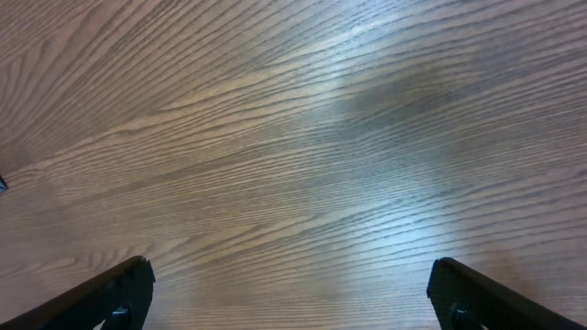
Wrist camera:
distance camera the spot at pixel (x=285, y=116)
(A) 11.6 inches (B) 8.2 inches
(A)
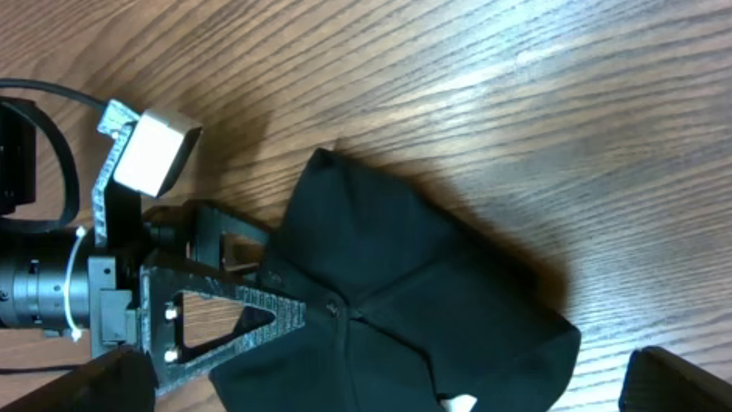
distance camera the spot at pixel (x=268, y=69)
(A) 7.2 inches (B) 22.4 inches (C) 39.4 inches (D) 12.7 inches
(D)
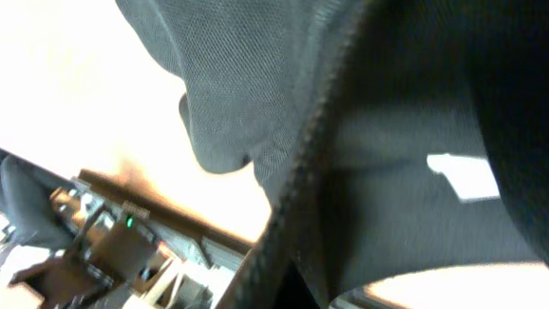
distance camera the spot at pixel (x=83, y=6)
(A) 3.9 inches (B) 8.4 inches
(B)
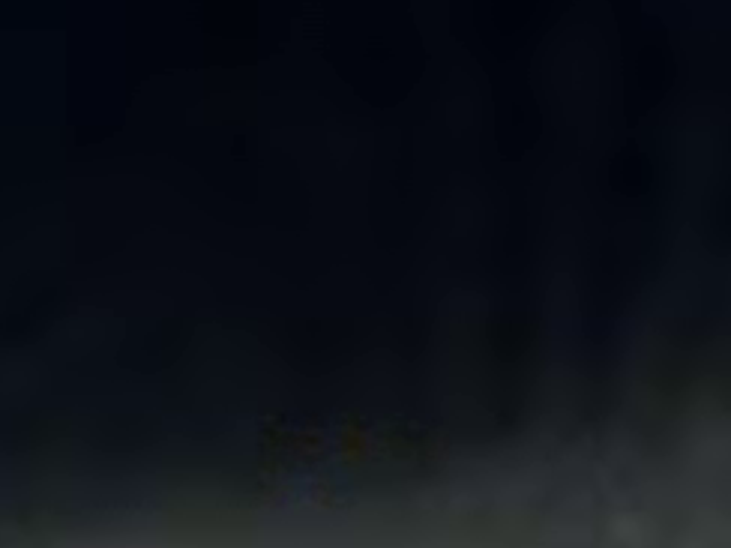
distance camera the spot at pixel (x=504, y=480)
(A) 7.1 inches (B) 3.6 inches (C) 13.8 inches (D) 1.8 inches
(B)
